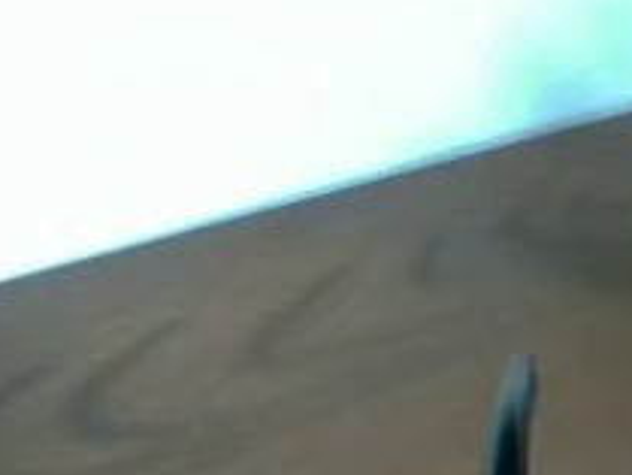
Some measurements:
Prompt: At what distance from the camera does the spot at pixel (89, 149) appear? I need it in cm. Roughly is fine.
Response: 56 centimetres.

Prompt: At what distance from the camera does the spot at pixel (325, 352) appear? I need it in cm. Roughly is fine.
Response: 60 centimetres.

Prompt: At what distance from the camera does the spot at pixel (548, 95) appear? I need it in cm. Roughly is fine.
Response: 77 centimetres.

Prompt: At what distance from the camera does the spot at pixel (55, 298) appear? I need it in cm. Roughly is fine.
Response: 60 centimetres.

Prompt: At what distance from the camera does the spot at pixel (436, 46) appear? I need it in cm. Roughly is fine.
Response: 66 centimetres.

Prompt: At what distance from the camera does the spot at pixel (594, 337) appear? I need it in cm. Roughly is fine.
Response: 65 centimetres.

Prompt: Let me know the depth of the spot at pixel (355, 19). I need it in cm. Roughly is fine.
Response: 60 centimetres.

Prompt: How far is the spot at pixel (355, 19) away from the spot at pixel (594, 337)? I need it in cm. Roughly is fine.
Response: 26 centimetres.

